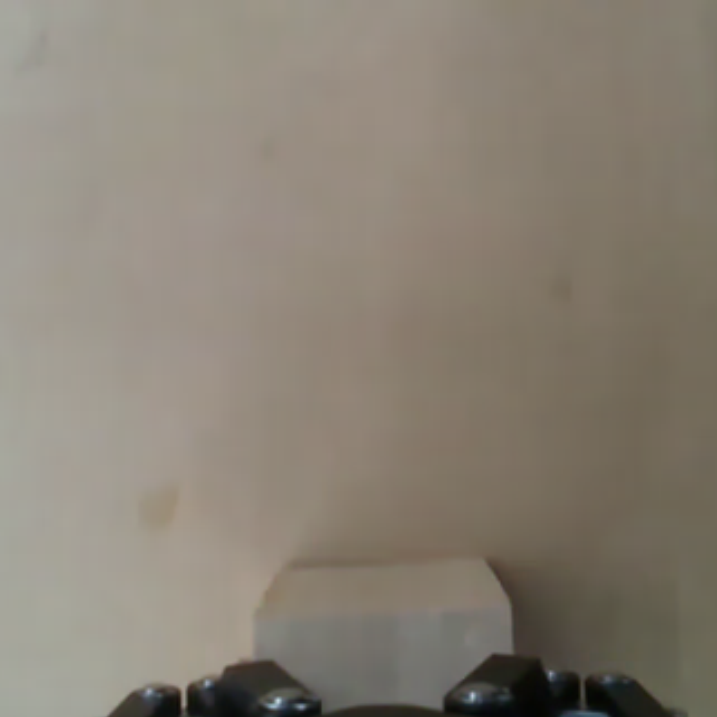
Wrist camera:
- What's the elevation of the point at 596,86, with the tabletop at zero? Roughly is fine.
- 0cm.
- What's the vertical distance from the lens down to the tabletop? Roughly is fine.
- 29cm.
